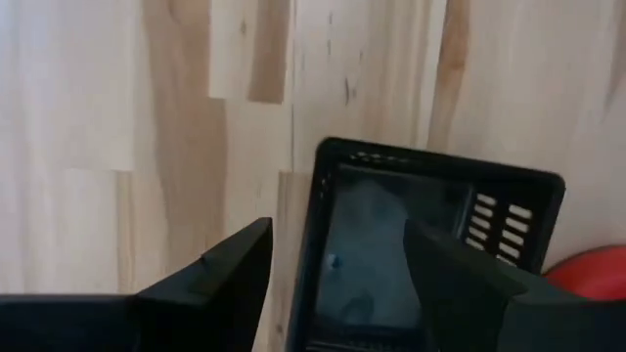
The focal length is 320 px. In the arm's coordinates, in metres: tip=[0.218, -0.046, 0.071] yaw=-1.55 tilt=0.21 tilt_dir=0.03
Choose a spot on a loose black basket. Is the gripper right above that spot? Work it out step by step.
Loose black basket: pixel (381, 230)
Where the gripper would land: (331, 188)
Gap right in the picture: about 0.033 m
Gap up in the picture: about -0.028 m
Picture right, in the arm's axes = (cos(yaw), sin(yaw)) = (cos(-1.55), sin(-1.55)) = (0.021, -1.000)
Picture up, in the arm's axes = (-sin(yaw), cos(yaw)) = (1.000, 0.021)
Move = gap right * picture right + gap up * picture up = 0.033 * (0.021, -1.000) + (-0.028) * (1.000, 0.021) = (-0.027, -0.034) m
Goal = tip + move = (0.218, -0.046) + (-0.027, -0.034) = (0.191, -0.080) m
Distance to move = sqrt((-0.027)^2 + (-0.034)^2) = 0.043 m
Lined up (within 0.02 m)? 0.043 >= 0.02, so no
